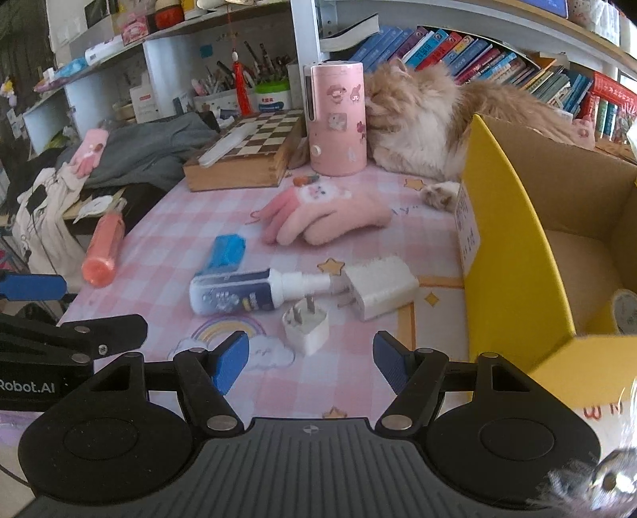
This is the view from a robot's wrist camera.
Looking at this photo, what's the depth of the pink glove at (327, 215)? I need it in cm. around 28.7 centimetres
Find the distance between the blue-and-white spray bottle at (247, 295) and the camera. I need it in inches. around 9.0 inches
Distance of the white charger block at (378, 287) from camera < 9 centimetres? no
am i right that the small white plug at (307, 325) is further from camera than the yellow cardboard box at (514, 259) yes
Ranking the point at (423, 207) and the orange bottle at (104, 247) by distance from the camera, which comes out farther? the point at (423, 207)
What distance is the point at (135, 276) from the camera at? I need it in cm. around 29.6 centimetres
